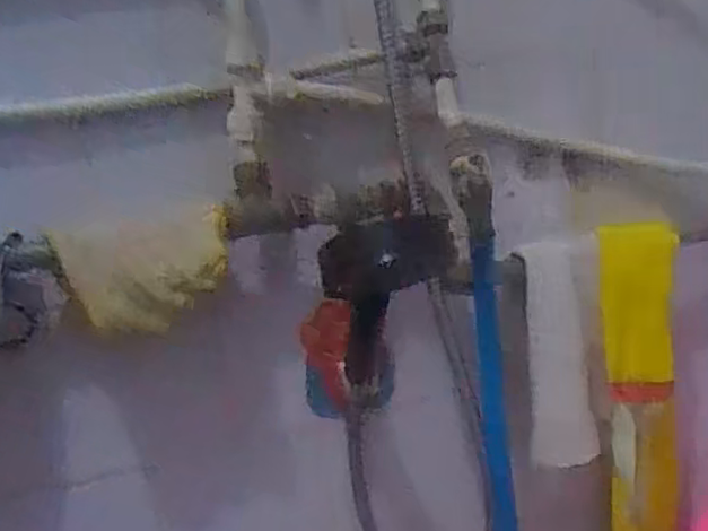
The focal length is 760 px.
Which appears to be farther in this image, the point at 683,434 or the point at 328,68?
the point at 683,434

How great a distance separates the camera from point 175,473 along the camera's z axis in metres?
0.72

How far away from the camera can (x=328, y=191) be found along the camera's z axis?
631 mm

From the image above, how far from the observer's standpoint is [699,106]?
755mm

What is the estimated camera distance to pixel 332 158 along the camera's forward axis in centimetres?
62.4

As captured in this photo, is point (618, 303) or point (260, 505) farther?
point (260, 505)

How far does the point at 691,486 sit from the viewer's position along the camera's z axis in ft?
2.65

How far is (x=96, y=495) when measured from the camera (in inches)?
27.78

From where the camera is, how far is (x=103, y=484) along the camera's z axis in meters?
0.71

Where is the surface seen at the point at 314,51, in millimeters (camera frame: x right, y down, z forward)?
(-32, -175, 626)

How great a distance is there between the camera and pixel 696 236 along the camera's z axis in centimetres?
74.5

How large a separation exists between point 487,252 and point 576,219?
0.19 meters

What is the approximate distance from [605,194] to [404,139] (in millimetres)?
238

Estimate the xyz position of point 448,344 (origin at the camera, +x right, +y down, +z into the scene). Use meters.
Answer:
(0.081, 0.067, 0.645)

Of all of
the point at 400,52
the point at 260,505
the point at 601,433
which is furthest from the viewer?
the point at 260,505

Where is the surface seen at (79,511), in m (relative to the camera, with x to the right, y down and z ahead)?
(-0.247, 0.221, 0.702)

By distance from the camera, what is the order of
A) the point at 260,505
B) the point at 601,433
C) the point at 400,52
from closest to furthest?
the point at 400,52, the point at 601,433, the point at 260,505

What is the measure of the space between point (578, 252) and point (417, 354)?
178mm

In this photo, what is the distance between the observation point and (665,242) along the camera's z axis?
65.6 cm

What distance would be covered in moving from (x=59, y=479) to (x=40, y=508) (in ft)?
0.10

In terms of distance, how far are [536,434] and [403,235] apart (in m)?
0.21

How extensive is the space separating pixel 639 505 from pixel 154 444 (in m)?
0.44
